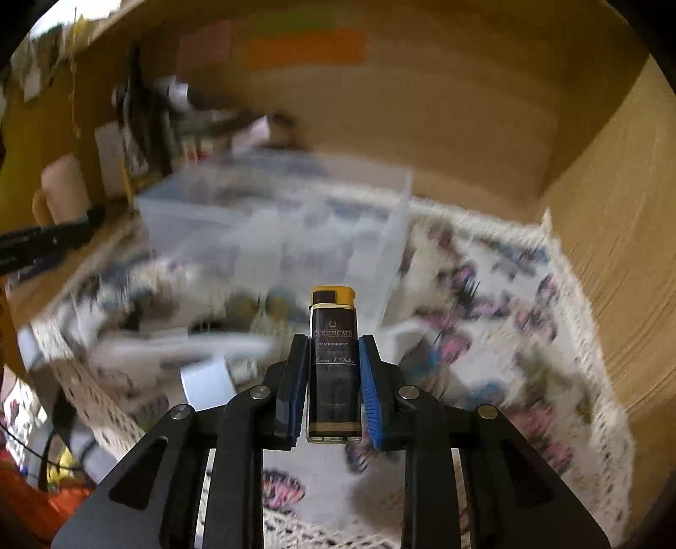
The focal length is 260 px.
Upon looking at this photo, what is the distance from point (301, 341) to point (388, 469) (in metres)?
0.10

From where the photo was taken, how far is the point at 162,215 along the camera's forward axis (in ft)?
0.65

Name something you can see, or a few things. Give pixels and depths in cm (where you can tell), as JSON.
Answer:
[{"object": "lighter", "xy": [333, 363], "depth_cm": 10.2}, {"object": "clear organizer", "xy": [274, 220]}]

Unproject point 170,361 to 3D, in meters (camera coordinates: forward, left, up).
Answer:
(0.144, 0.107, -0.054)

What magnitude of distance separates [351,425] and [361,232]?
0.24 metres

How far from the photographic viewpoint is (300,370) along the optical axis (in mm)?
86

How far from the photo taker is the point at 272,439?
0.06 metres

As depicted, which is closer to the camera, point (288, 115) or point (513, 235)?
point (513, 235)

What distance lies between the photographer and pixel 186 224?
198 millimetres

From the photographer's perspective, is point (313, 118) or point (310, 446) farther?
point (313, 118)

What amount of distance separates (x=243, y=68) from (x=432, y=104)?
0.32 meters

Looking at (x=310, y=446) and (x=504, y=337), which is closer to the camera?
(x=310, y=446)

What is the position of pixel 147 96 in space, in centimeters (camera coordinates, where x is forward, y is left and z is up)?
(24.0, 27.5, 27.4)

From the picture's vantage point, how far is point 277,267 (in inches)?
9.67

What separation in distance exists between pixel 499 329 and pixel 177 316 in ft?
0.93

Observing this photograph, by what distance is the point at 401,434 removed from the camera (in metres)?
0.06

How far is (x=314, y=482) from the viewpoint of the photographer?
114mm

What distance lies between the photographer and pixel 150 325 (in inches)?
7.34
